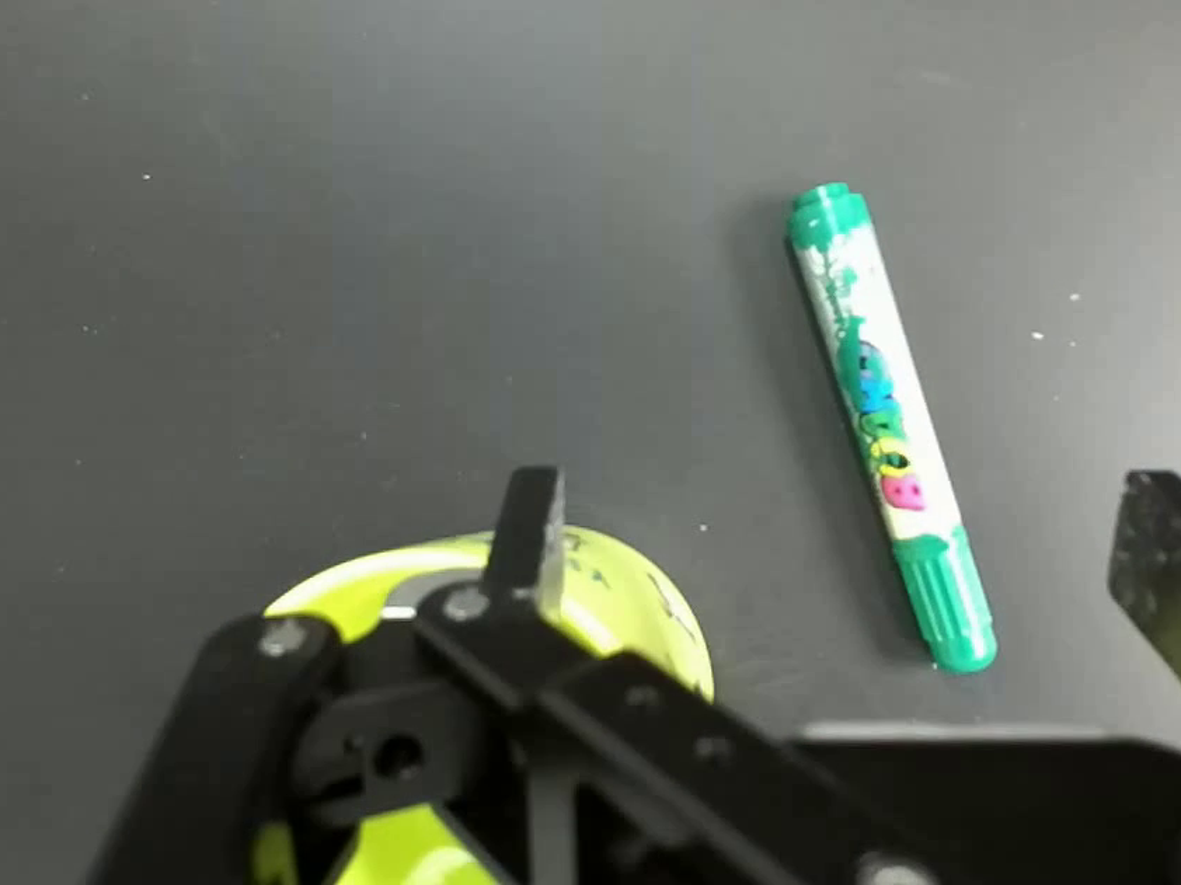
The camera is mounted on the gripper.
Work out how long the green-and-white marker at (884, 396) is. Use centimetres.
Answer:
12.1 centimeters
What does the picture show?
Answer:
A green-and-white marker lies on a dark gray surface, next to a bright yellow-green object partly hidden behind a black robotic gripper.
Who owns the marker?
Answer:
The photo can't tell us who owns the marker.
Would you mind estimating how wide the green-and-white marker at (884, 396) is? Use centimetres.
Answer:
1.9 centimeters
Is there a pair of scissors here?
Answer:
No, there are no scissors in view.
